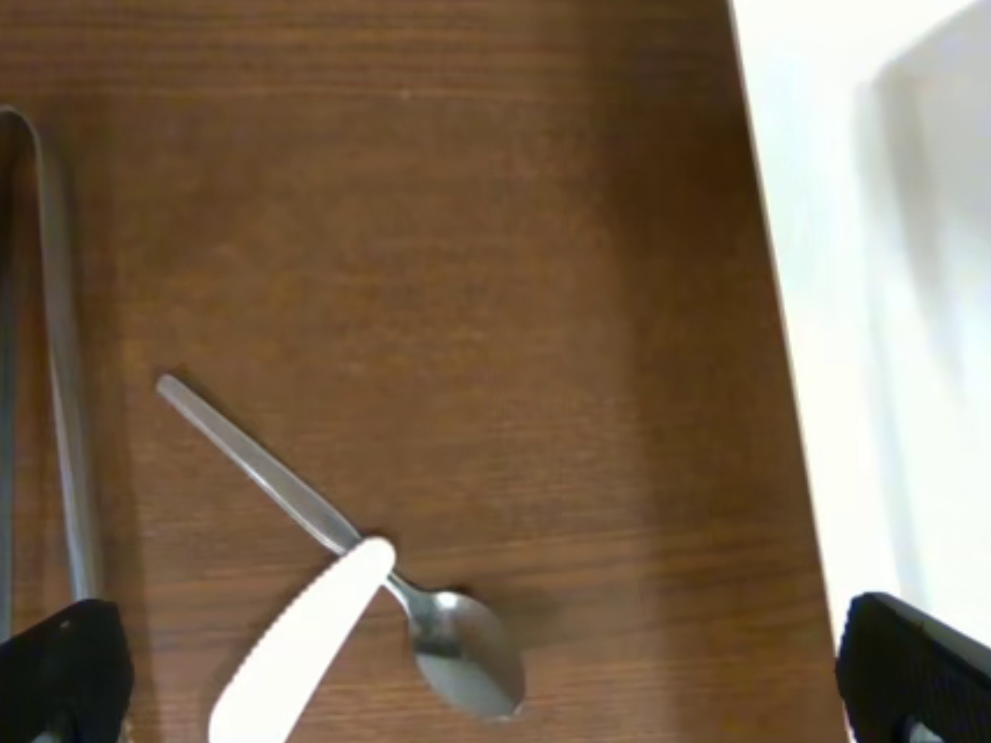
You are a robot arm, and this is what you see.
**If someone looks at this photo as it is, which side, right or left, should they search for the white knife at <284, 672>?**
left

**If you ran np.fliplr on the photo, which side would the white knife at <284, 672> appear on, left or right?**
right

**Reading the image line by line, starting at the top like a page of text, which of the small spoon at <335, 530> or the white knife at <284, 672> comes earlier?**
the small spoon

